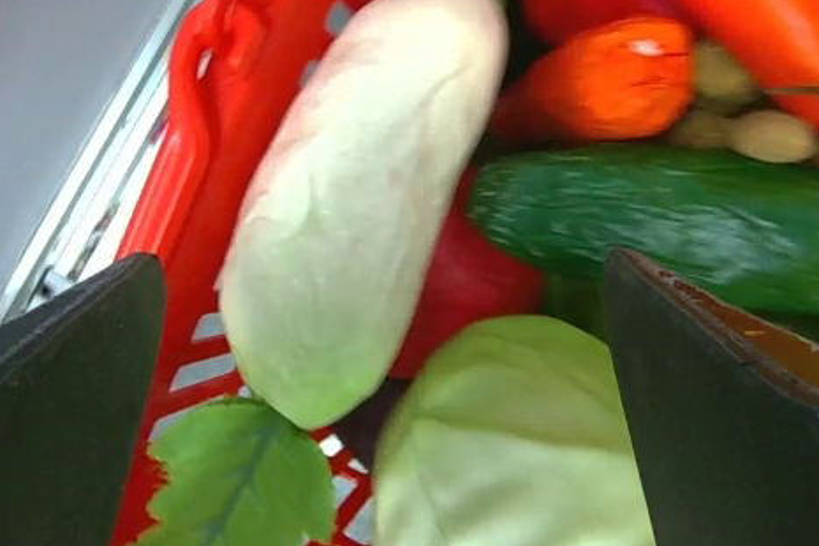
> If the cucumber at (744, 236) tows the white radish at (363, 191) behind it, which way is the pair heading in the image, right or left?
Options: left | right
right
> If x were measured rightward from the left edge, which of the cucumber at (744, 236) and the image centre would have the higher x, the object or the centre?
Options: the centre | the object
the object
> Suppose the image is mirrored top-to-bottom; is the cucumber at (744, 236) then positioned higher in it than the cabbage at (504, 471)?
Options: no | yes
no
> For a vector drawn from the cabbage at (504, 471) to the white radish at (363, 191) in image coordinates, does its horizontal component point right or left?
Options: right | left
left
